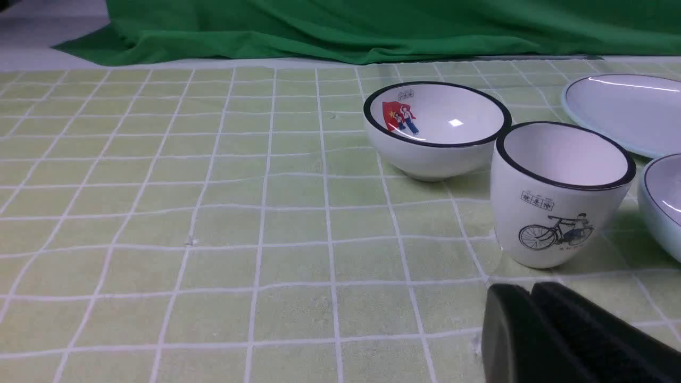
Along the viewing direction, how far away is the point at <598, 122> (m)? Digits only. 0.442
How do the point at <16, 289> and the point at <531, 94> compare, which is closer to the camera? point at <16, 289>
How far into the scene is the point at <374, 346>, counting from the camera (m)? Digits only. 0.258
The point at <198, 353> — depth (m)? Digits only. 0.252
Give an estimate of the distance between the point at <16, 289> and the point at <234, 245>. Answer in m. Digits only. 0.128
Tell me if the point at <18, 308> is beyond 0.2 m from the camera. Yes
